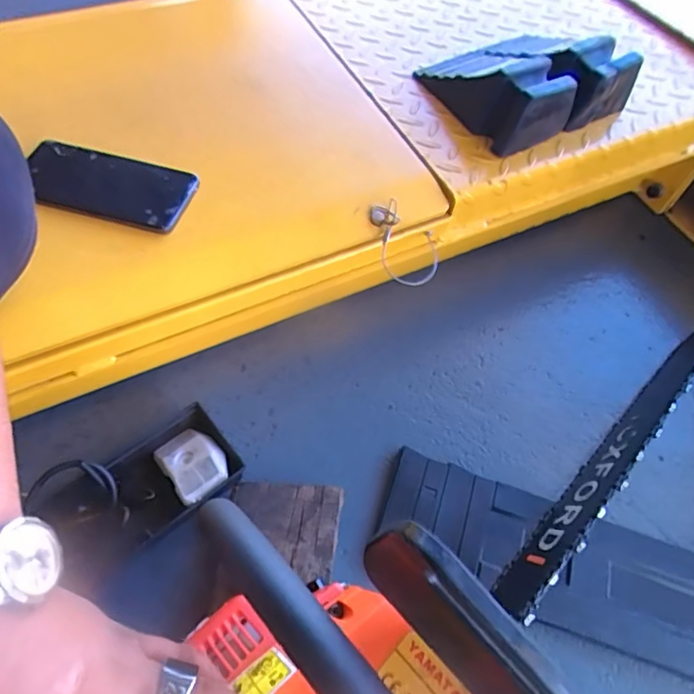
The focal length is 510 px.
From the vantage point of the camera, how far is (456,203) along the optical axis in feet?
1.690

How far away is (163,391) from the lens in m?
0.589

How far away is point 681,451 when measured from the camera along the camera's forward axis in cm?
58.3

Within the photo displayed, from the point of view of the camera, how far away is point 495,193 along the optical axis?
53.0 centimetres

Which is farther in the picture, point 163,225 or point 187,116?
point 187,116

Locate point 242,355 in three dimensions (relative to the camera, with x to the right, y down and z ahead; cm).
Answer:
(-12.8, 1.1, 62.1)

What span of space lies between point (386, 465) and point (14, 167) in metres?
0.434

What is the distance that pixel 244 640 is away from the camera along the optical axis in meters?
0.329

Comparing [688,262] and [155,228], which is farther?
[688,262]

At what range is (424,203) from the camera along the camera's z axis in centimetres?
50.5

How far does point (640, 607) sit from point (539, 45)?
1.965ft

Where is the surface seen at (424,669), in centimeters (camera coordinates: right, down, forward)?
(4.4, 18.2, 28.8)

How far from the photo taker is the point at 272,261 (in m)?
0.475

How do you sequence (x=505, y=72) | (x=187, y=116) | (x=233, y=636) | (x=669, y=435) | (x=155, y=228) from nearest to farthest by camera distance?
(x=233, y=636)
(x=155, y=228)
(x=505, y=72)
(x=669, y=435)
(x=187, y=116)

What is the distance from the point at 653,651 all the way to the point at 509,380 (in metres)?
0.299

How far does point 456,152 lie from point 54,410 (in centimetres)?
52.4

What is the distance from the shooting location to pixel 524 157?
0.536 meters

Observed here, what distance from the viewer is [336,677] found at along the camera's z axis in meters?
0.214

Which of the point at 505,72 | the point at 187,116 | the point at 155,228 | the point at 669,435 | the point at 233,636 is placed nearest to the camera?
the point at 233,636

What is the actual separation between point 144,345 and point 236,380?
6.03 inches

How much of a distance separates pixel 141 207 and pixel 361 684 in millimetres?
419

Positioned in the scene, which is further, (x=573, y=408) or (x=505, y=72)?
(x=573, y=408)

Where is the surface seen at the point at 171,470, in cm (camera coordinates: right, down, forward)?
(-17.8, 12.6, 51.7)
